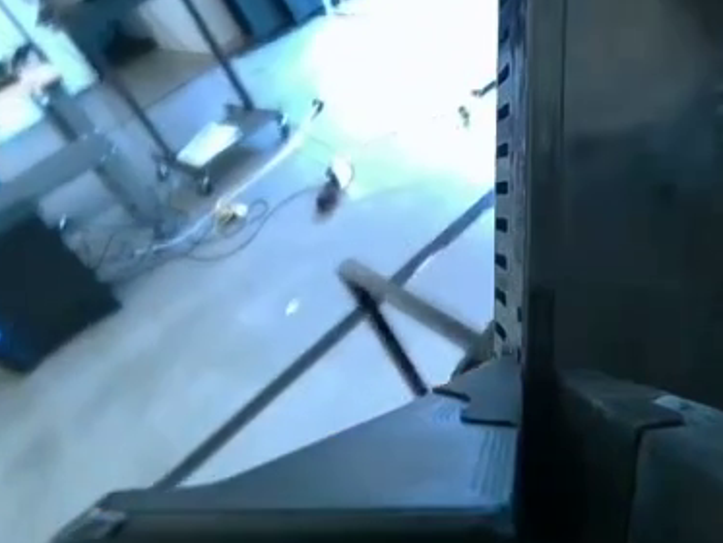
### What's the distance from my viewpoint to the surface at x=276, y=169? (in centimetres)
~304 cm.

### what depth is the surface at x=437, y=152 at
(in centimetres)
~255 cm.

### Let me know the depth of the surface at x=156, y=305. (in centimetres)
~263 cm.

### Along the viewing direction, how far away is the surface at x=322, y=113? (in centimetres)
~331 cm.

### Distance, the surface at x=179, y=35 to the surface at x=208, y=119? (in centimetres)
~66 cm.

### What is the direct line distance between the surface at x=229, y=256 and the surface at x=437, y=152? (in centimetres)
~94 cm.

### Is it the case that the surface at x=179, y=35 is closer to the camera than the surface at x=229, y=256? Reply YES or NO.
NO.

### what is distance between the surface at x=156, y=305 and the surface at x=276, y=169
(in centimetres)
~84 cm.

